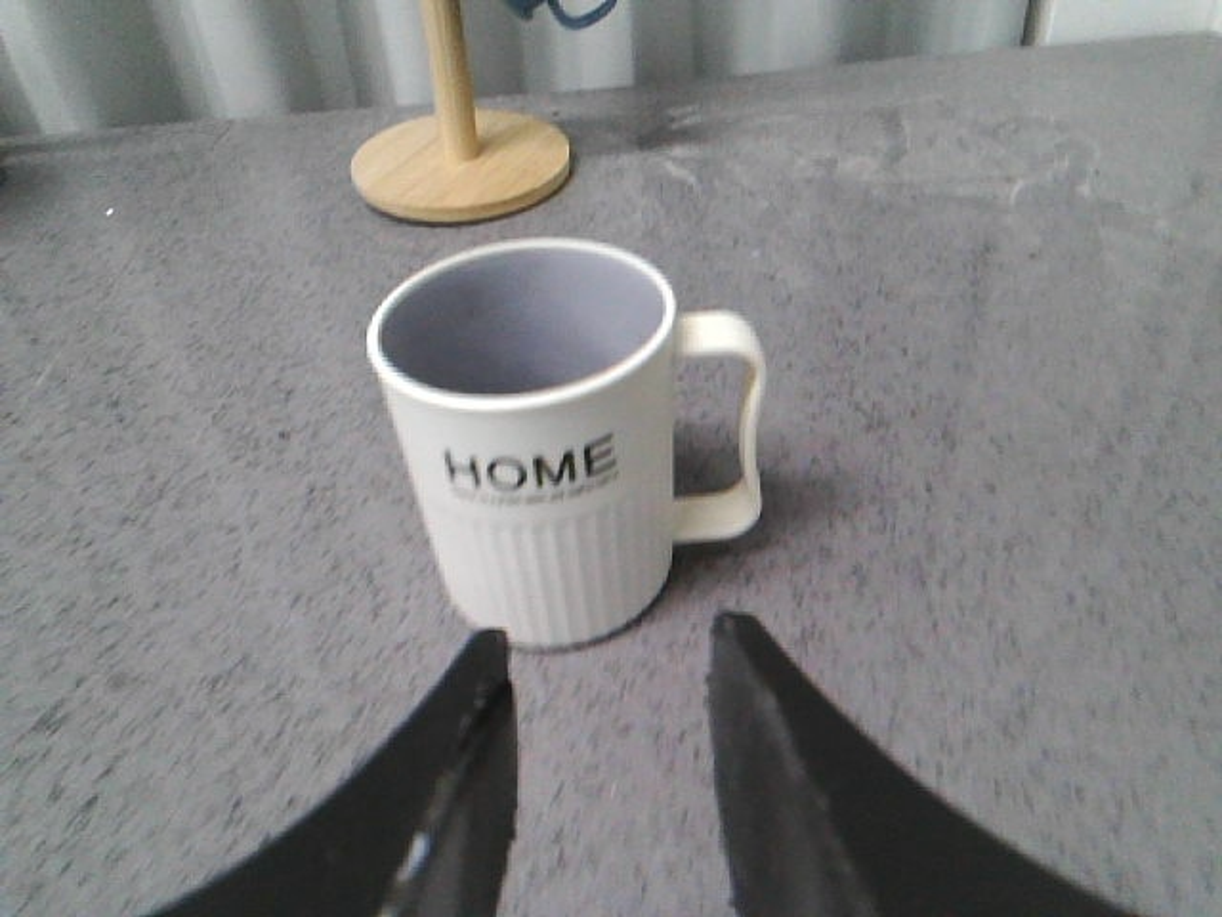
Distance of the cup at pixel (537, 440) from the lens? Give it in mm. Its depth is about 217 mm.
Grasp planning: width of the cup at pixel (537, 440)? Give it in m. Maybe 0.099 m.
